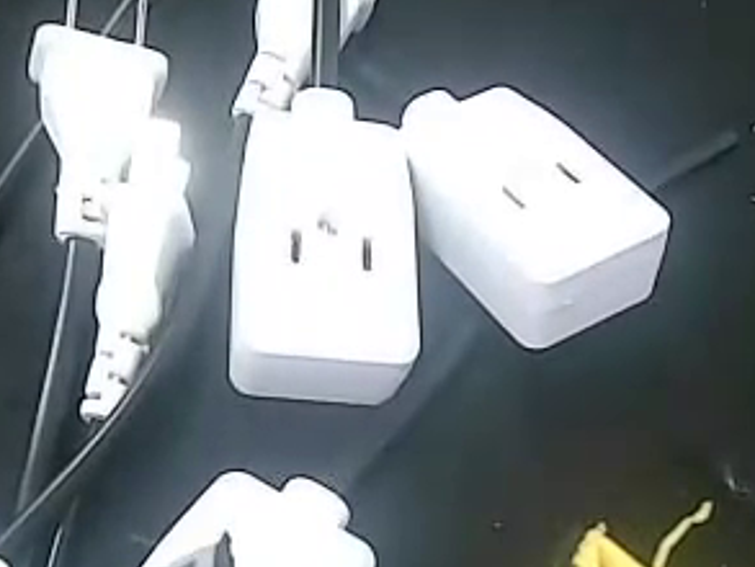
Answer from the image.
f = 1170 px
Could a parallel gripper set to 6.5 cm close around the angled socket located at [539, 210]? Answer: yes
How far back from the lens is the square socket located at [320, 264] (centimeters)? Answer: 19.7 cm
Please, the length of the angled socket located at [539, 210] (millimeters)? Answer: 59 mm
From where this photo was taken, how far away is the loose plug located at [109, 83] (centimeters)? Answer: 21.3 cm
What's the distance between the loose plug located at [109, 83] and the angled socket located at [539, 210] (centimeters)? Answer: 8.1 cm
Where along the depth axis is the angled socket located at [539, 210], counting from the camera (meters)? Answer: 0.207 m
